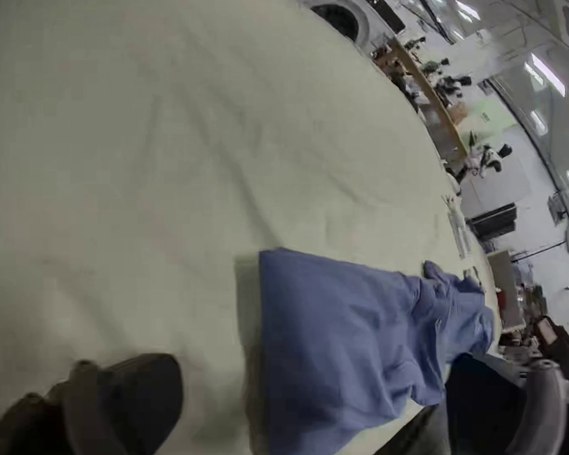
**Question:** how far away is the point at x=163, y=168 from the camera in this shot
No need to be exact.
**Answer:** 13 cm, roughly.

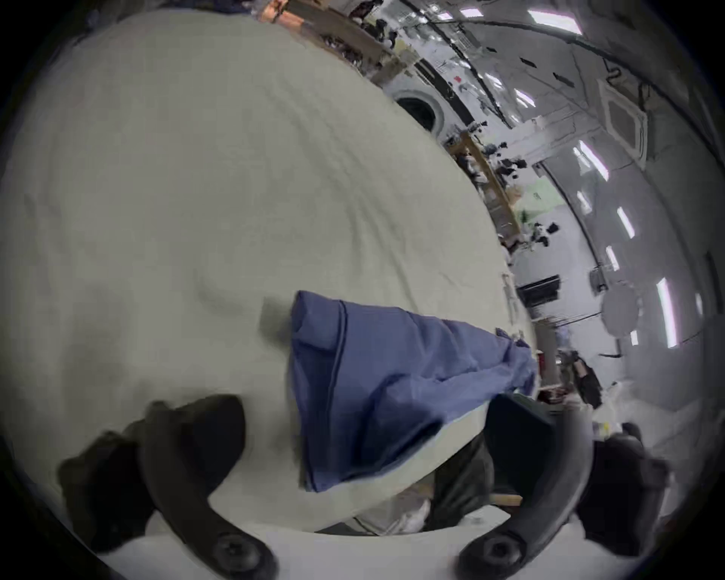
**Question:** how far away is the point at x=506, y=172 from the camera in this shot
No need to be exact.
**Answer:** 327 cm, roughly.

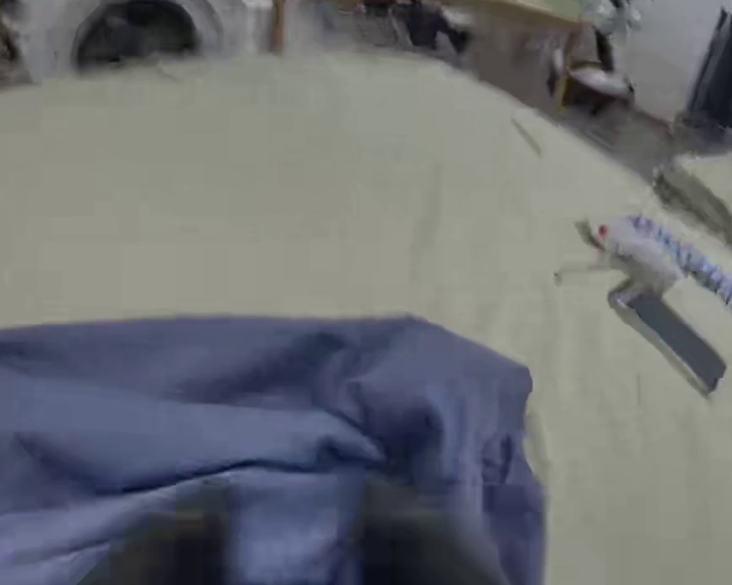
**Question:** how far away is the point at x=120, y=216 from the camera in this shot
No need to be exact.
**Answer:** 38 cm, roughly.

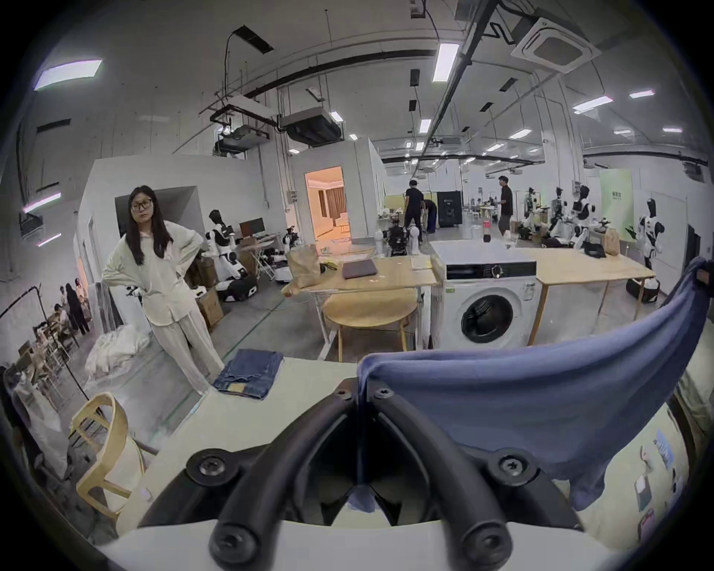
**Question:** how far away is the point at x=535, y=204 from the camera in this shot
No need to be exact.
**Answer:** 426 cm, roughly.

